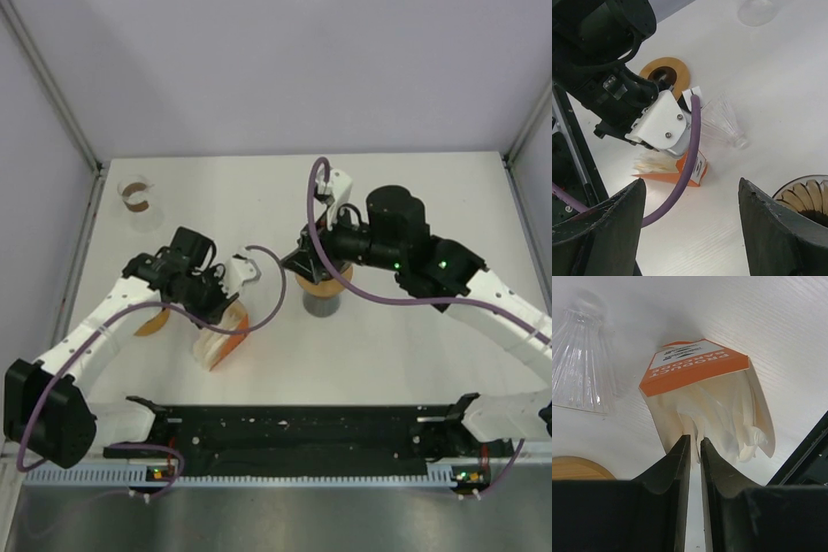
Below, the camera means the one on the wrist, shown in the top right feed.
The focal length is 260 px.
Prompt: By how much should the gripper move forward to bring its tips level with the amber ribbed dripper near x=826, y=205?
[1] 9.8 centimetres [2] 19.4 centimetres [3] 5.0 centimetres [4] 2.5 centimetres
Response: [3] 5.0 centimetres

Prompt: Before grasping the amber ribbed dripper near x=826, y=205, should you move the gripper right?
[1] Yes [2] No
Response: [1] Yes

